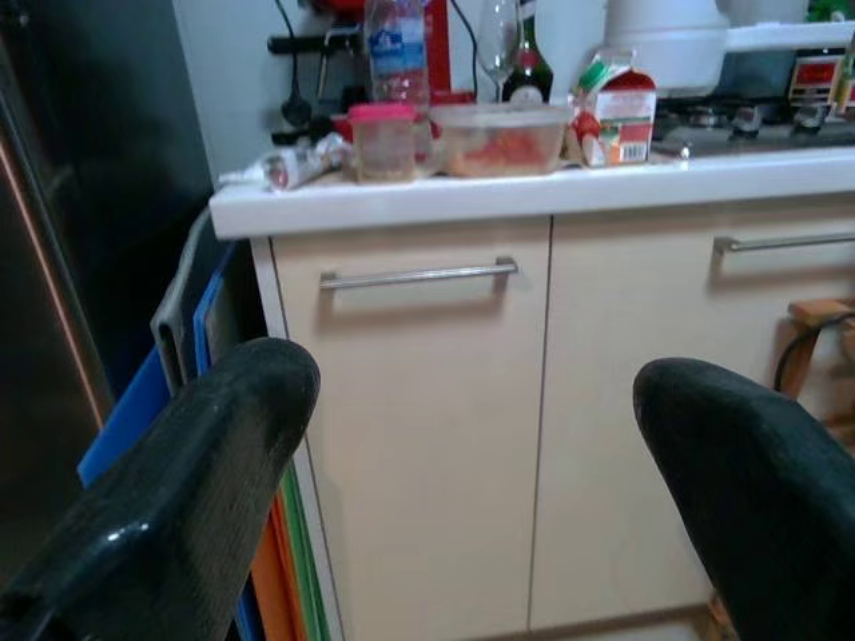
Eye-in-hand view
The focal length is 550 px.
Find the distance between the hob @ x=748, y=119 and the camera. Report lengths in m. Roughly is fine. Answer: 0.60 m
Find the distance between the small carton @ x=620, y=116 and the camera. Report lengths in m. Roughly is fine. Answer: 0.54 m
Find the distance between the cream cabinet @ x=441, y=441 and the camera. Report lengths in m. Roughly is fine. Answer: 0.66 m
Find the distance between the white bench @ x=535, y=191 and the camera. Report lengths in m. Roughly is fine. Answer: 0.53 m
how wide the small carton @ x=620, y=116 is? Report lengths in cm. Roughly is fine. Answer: 8 cm
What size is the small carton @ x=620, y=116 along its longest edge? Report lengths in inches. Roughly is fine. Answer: 4 in
